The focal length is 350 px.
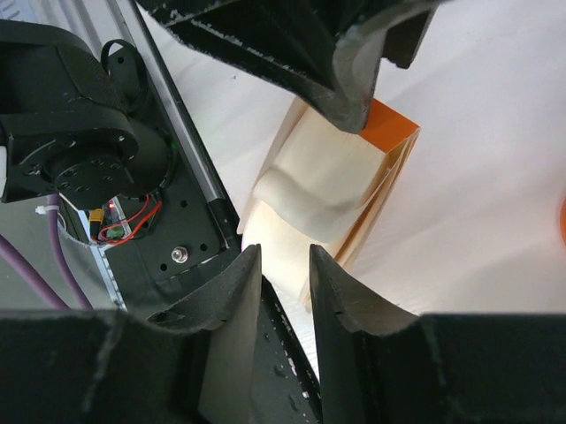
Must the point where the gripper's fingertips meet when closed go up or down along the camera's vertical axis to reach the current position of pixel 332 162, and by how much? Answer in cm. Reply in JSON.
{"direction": "up", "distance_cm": 4.1}

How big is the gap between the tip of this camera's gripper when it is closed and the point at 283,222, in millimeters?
39

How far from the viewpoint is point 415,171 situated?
10.38 inches

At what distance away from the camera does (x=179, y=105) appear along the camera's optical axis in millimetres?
301

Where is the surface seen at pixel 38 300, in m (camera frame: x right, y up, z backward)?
(-0.236, -0.082, -0.324)

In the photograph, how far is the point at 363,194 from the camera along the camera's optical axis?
0.524 ft

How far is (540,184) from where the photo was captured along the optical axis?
0.811 ft

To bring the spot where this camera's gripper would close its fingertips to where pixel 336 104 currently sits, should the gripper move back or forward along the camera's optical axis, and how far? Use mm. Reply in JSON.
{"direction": "back", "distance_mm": 33}

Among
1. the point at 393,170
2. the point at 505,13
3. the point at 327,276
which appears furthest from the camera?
the point at 505,13

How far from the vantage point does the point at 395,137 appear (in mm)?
148

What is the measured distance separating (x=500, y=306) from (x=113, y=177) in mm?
279

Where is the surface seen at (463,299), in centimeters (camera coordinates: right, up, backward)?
(13.2, -6.3, -25.6)

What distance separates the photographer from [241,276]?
0.346ft

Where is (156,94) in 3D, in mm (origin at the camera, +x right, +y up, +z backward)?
(-114, 105, -302)

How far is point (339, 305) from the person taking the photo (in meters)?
0.083

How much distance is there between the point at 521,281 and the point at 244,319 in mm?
240

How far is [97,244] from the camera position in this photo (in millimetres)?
312

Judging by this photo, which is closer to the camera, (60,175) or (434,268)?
(60,175)

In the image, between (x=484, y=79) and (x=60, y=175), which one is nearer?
(x=60, y=175)

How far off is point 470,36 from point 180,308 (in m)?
0.287

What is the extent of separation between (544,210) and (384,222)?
0.370ft

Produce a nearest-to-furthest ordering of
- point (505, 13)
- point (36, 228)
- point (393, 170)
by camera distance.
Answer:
point (393, 170) < point (505, 13) < point (36, 228)

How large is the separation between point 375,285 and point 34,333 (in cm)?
25.7

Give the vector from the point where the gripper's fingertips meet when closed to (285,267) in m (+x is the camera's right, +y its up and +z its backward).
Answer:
(0.000, -0.014, -0.054)

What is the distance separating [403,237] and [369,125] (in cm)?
13.7

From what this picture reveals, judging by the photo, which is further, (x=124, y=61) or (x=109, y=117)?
(x=124, y=61)

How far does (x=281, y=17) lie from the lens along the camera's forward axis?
0.087 meters
